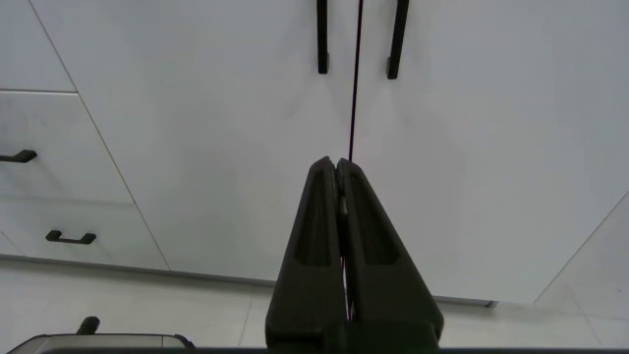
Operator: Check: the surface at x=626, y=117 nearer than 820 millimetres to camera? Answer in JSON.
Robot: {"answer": true}
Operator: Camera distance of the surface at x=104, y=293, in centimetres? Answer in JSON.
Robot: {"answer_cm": 78.3}
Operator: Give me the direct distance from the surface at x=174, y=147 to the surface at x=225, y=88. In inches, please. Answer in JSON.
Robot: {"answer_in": 5.5}
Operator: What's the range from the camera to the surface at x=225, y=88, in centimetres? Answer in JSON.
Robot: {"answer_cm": 40.3}
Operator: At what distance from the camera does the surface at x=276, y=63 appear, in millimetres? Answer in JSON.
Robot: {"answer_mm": 375}
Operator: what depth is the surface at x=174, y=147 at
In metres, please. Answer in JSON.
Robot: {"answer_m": 0.476}
